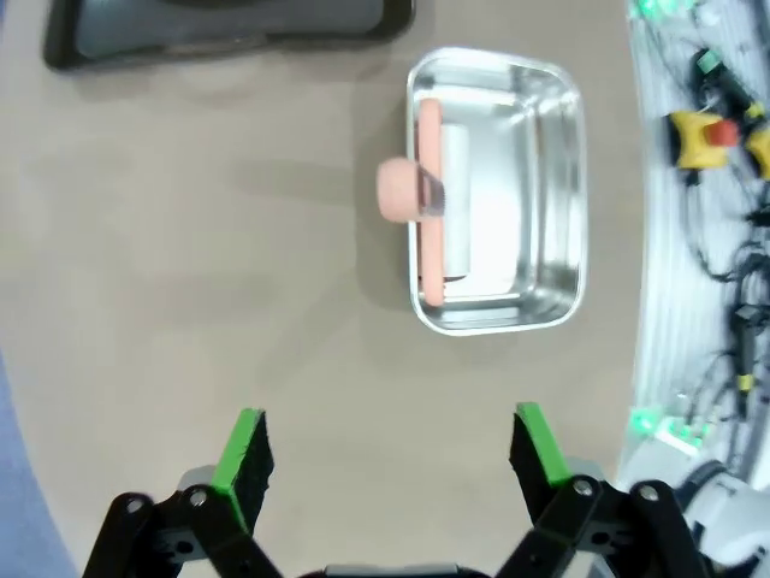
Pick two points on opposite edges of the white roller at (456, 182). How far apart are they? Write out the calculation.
Physical size ≈ 10.1 cm
Edge pixels: (455, 124), (458, 277)
Size in pixels = √((458 - 455)² + (277 - 124)²) = 153 px
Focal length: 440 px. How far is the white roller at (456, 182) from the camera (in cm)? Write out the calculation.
Distance = focal length · physical size / size in pixels = 440 · 10.1 / 153 = 29.0 cm
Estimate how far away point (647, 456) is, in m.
0.554
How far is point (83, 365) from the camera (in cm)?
29.3
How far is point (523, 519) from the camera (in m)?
0.394
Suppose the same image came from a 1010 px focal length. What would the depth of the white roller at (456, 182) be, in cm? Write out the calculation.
Distance = focal length · physical size / size in pixels = 1010 · 10.1 / 153 = 66.7 cm
